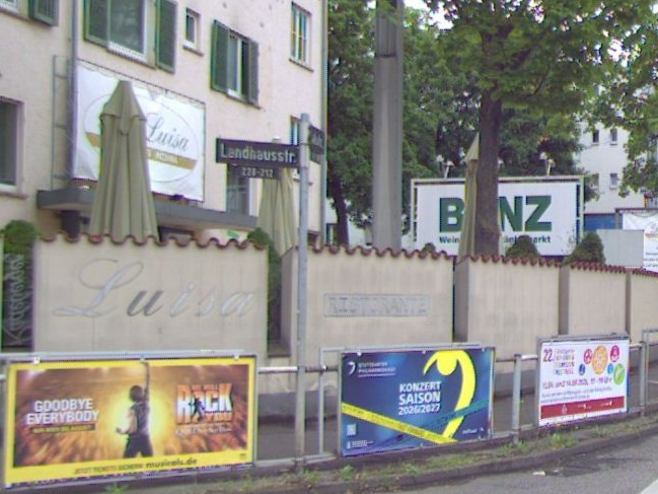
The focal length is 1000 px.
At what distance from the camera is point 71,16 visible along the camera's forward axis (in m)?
20.1

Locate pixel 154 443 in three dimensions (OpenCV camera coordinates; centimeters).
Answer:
(-131, 149, 833)

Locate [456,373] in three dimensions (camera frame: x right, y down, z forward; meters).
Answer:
(1.26, 1.20, 9.81)

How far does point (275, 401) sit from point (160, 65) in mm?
12421

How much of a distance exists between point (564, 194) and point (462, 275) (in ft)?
46.0

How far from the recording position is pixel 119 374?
824 centimetres

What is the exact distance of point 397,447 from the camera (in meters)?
9.83

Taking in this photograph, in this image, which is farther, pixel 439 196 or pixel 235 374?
pixel 439 196

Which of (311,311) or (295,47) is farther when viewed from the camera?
(295,47)

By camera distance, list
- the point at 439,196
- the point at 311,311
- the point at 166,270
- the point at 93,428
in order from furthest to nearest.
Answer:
the point at 439,196 > the point at 311,311 > the point at 166,270 > the point at 93,428

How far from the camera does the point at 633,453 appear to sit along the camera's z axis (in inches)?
373

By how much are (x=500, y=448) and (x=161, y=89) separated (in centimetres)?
1415

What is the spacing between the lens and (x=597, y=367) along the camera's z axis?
37.3 feet

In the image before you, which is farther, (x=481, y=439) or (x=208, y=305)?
(x=208, y=305)

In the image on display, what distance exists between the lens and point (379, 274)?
12.4 meters

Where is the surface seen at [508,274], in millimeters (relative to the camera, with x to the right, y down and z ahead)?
(2491, 364, 13757)

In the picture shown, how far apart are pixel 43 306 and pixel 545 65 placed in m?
6.89

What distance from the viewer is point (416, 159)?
3073 centimetres

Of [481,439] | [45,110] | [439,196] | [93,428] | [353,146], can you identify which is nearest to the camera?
[93,428]

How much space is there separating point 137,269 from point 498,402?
15.5 ft

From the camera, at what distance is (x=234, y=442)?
8575mm

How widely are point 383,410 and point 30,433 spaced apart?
9.75 feet

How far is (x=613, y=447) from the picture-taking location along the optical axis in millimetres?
10077
